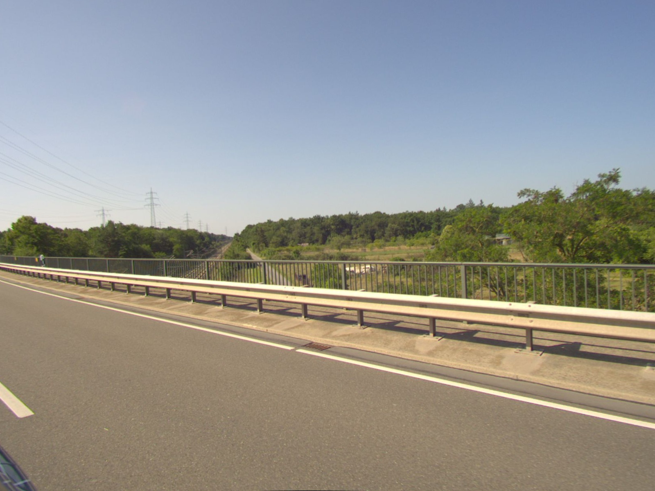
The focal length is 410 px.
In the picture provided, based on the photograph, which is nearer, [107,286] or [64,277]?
[107,286]

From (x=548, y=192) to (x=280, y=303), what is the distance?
840cm

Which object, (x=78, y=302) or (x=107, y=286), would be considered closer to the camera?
(x=78, y=302)

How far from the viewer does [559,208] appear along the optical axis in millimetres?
11082

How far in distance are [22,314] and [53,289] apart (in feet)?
22.3

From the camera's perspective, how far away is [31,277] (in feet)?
74.1

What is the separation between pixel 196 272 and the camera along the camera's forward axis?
38.4ft

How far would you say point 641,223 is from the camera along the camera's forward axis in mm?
10879

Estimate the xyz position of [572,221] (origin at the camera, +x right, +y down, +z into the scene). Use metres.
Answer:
(6.49, -0.61, 11.09)

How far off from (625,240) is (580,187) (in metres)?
1.99

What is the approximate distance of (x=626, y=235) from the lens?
1230cm

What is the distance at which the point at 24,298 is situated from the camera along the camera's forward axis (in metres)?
13.2

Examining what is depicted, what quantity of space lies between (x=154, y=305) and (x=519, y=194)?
10.8 metres

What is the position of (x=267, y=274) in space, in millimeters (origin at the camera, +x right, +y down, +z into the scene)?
(-1457, 685, 9821)

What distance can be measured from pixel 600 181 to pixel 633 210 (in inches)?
65.4

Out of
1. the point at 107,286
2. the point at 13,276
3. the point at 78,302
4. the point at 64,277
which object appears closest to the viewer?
the point at 78,302

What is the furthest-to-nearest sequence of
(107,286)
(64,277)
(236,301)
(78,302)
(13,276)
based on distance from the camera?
(13,276), (64,277), (107,286), (78,302), (236,301)

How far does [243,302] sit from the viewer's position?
33.1ft

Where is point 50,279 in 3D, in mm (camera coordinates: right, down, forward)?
(-14144, 1703, 20309)

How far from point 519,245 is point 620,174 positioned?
330 centimetres

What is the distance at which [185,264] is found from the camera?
1234 cm

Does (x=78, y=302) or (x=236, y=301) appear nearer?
(x=236, y=301)

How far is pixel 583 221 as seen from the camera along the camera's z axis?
1097 centimetres
